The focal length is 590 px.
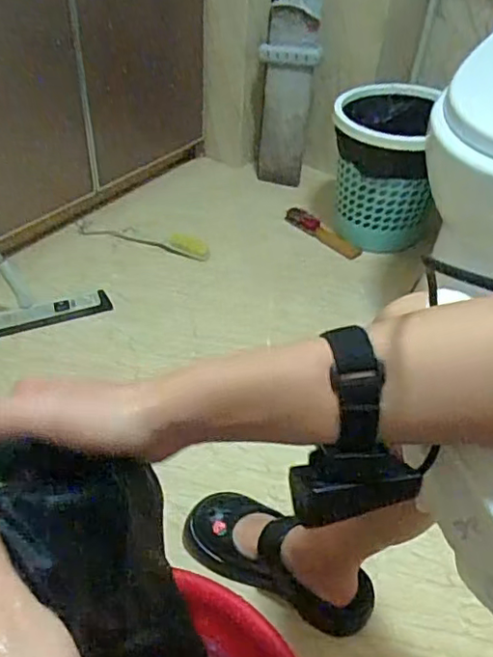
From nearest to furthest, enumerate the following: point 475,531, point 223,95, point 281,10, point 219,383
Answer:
point 219,383 → point 475,531 → point 281,10 → point 223,95

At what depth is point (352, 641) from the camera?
713 mm

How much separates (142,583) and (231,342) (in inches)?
21.51

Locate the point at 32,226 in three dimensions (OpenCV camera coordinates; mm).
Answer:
(-461, -217, 1272)

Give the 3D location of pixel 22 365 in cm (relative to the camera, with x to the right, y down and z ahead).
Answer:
(-39.8, 6.6, 103.0)

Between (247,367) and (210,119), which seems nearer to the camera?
(247,367)

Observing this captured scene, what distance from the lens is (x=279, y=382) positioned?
31.6 centimetres

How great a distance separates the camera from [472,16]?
1398 mm

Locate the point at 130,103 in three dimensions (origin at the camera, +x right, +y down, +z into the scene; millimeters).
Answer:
(-273, -521, 1421)

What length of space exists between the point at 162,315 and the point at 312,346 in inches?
32.60

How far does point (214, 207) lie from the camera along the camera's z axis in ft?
4.63

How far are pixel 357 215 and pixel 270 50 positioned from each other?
0.39m

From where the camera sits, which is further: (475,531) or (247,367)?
(475,531)

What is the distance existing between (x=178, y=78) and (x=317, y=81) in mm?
314

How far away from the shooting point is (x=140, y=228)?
133.8 cm

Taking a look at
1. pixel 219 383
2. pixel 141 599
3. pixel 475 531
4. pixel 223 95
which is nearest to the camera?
pixel 219 383

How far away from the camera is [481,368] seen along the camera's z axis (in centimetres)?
32.3

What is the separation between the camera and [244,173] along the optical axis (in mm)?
1526

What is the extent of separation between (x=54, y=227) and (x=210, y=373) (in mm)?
1096

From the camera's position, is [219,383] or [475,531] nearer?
[219,383]

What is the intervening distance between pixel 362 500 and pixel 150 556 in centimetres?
37.9

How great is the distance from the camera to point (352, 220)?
1292 millimetres

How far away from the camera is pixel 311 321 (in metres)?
1.17
